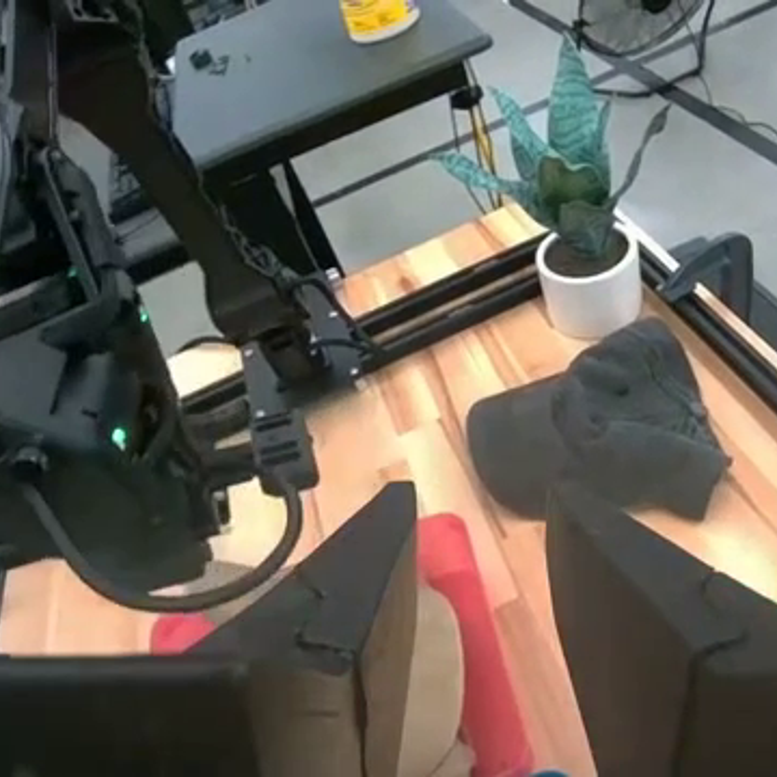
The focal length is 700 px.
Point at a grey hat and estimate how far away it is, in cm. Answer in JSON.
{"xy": [620, 421], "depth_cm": 55.7}
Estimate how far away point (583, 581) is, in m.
0.087
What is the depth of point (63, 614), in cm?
66.2
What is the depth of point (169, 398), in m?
0.359
